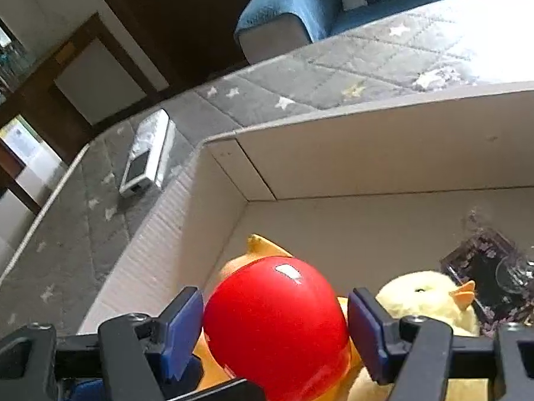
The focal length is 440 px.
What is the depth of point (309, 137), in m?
0.278
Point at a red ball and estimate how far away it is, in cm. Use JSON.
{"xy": [273, 323], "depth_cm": 12.6}
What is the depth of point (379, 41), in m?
0.445
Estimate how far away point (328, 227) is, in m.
0.292
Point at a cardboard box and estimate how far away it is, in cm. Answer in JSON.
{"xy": [368, 191], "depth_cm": 29.1}
